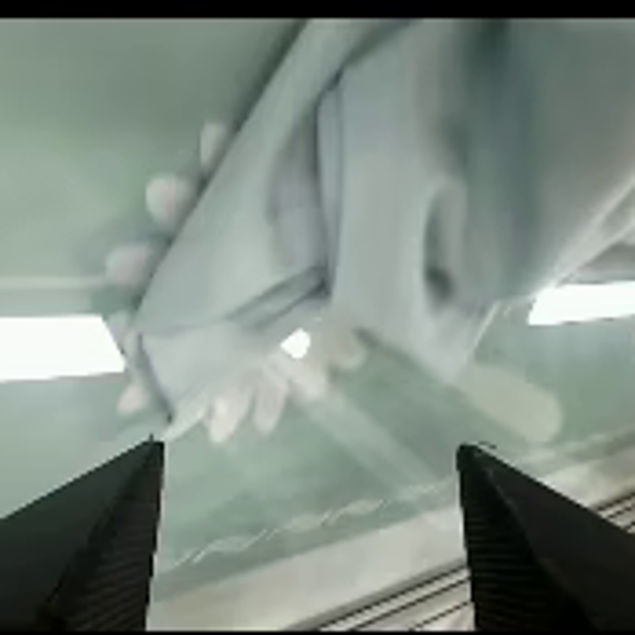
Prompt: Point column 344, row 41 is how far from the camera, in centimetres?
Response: 24.2 cm

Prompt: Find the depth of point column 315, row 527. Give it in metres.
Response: 0.357 m

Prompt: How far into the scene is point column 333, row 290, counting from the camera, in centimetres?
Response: 28.6 cm

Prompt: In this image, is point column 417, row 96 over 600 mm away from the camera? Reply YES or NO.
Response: NO

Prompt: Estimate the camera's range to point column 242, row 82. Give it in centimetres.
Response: 22.6 cm

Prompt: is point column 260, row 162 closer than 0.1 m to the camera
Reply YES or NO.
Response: NO

